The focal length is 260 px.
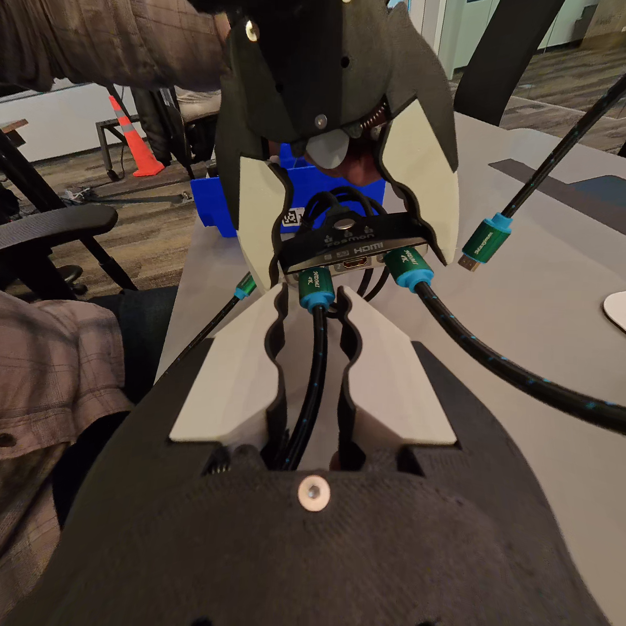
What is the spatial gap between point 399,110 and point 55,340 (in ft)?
1.193

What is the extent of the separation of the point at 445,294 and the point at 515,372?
24.0cm

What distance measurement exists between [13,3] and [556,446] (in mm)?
510

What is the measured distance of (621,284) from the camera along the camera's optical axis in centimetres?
27.5

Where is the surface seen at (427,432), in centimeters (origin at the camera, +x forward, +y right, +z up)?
(6.5, 2.8, -2.9)

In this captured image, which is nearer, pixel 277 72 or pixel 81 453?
pixel 277 72

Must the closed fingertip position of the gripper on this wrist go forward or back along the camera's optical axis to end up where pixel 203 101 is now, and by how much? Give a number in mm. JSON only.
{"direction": "forward", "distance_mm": 1477}

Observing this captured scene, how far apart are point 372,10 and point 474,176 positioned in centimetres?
48.1

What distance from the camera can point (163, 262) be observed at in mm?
1711

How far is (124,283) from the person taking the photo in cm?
68.8

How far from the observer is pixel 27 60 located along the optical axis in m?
0.217

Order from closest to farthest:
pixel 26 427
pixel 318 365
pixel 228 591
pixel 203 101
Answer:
pixel 228 591, pixel 318 365, pixel 26 427, pixel 203 101

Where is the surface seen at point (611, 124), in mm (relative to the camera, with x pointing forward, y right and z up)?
(2169, 2462, 1560)

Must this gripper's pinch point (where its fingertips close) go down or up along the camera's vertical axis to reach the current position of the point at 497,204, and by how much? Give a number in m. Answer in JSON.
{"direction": "up", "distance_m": 0.153}

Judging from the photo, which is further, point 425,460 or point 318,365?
point 318,365

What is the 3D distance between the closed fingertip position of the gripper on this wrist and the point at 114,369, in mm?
311

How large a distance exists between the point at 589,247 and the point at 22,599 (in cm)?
62.9

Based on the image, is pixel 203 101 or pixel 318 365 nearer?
pixel 318 365

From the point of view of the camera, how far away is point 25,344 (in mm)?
232

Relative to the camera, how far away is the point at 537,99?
2872 millimetres

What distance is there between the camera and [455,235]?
0.153m

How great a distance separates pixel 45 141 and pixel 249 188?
18.417ft

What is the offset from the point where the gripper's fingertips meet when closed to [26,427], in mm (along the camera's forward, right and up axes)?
(50, -222, -103)

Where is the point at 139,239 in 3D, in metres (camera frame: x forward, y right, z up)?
(1.993, -1.317, 0.560)

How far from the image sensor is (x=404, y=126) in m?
0.127

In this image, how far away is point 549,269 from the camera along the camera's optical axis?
0.303m

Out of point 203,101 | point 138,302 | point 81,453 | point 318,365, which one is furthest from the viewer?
point 203,101
